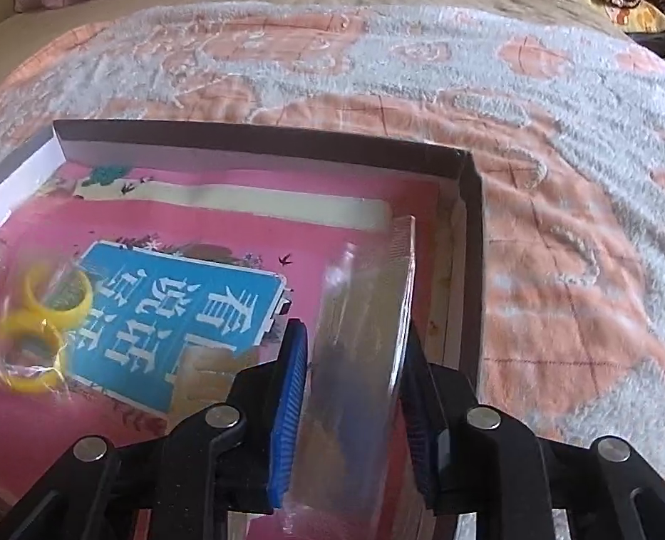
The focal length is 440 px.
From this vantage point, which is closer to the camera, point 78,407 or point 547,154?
point 78,407

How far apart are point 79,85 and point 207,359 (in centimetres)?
45.3

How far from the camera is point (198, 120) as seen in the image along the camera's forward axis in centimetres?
32.6

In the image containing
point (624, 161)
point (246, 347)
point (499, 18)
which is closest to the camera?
point (246, 347)

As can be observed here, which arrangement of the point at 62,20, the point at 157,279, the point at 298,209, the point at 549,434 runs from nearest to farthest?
the point at 549,434, the point at 157,279, the point at 298,209, the point at 62,20

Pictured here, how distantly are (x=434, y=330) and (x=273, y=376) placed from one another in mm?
102

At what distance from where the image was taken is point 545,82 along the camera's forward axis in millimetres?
377

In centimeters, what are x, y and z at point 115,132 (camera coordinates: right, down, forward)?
(-15.2, -9.1, 26.6)

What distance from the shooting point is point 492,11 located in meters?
0.597

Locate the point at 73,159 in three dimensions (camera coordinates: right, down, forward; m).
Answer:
(-0.201, -0.080, 0.287)

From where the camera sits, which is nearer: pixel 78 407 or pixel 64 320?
pixel 78 407

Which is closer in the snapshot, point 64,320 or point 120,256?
point 64,320

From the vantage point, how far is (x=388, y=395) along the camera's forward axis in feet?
0.319

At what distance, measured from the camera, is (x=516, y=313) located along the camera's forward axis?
18.4cm

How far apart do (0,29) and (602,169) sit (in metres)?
1.612

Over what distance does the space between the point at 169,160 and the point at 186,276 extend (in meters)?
0.101

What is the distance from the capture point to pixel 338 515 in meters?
0.102

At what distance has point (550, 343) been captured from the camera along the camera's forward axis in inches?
6.72

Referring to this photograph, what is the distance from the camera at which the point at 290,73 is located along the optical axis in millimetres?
388

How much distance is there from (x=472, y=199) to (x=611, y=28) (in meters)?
0.698

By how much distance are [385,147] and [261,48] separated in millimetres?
305

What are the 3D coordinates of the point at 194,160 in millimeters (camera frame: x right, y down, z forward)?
(-88, -68, 262)

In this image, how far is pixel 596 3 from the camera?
0.969 meters
